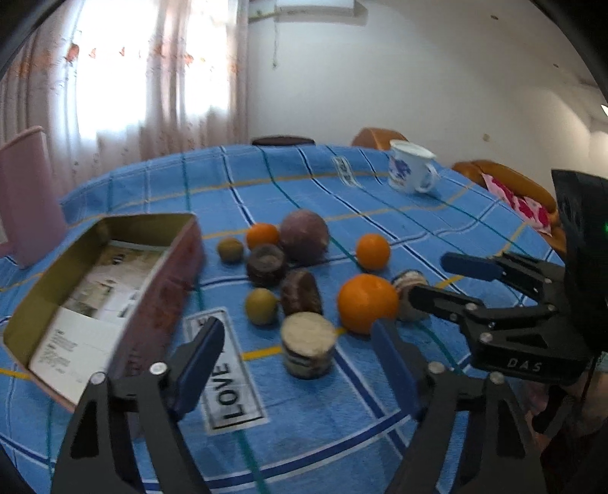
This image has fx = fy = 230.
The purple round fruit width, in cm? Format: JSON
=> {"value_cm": 4.5}
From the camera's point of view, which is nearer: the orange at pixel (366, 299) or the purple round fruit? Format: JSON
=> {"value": "orange"}
